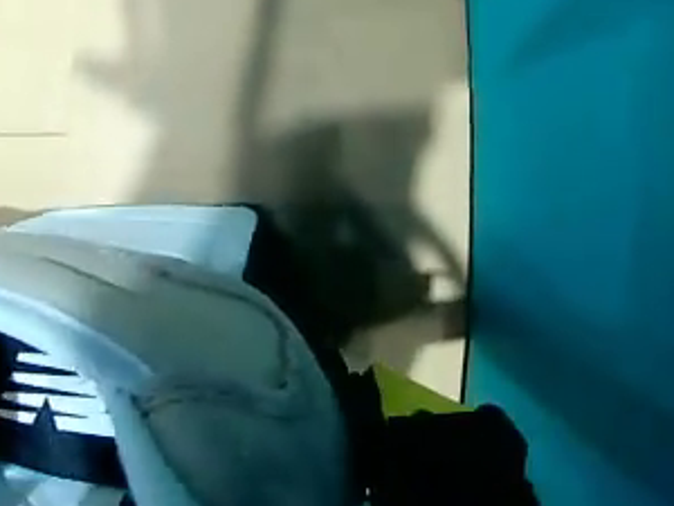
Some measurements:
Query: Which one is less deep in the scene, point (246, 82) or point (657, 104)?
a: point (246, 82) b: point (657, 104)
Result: b: point (657, 104)
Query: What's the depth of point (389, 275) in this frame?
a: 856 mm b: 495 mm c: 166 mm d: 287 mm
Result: c: 166 mm
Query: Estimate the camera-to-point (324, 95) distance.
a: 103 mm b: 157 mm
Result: b: 157 mm
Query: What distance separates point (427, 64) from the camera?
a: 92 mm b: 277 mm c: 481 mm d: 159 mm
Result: d: 159 mm
